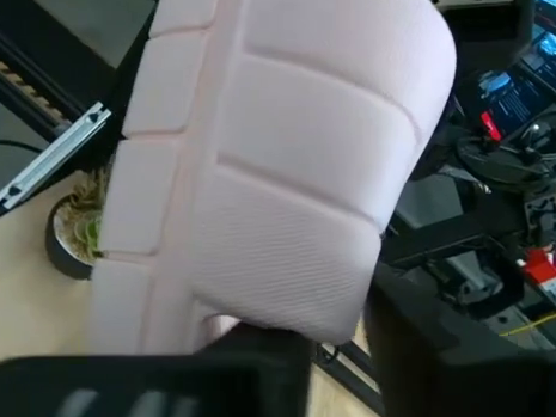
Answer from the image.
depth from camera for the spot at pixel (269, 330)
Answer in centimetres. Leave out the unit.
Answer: 6.8
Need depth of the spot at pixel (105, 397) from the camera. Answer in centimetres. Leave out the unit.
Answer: 3.7
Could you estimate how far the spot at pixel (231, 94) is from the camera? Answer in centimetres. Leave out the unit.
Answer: 8.2
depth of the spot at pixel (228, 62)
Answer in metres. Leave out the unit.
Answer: 0.083
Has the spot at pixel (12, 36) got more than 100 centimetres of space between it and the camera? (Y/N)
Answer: N.
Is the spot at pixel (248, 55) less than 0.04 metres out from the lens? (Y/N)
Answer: N.
